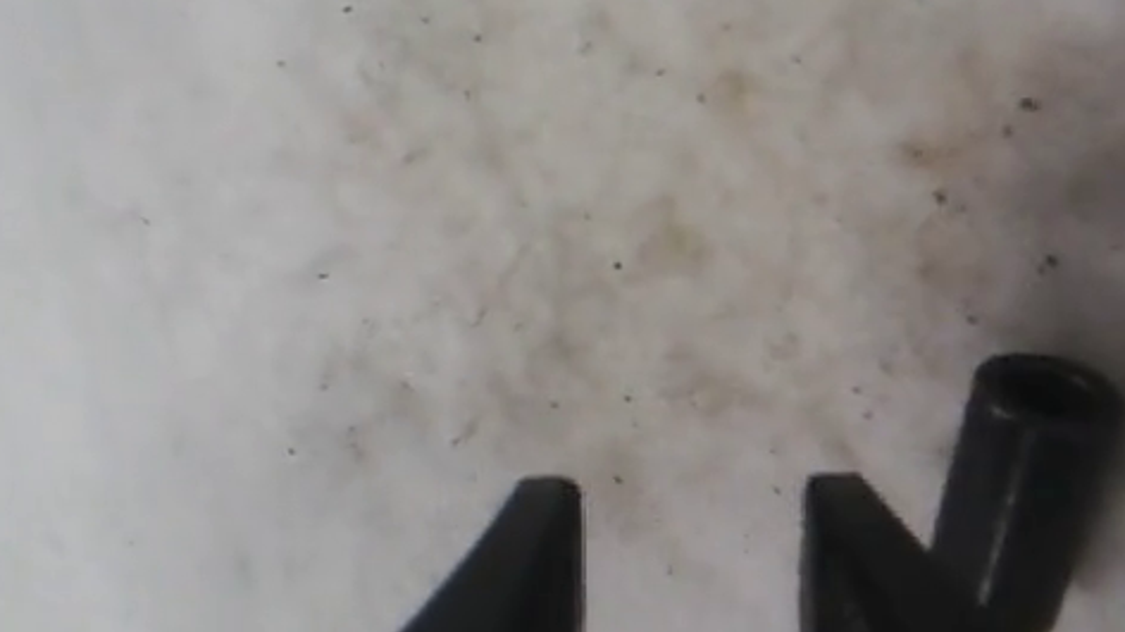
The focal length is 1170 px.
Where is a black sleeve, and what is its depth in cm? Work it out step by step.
Position in the image: (1026, 480)
Edges: (950, 472), (1084, 513)
Apparent span = √((1084 - 950)² + (513 - 472)²) = 140 px
Physical span ≈ 1.6 cm
Depth = focal length · physical span / apparent span = 1170 · 1.6 / 140 = 13.4 cm
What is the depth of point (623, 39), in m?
0.177
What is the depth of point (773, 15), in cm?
16.0
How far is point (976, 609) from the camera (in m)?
0.090
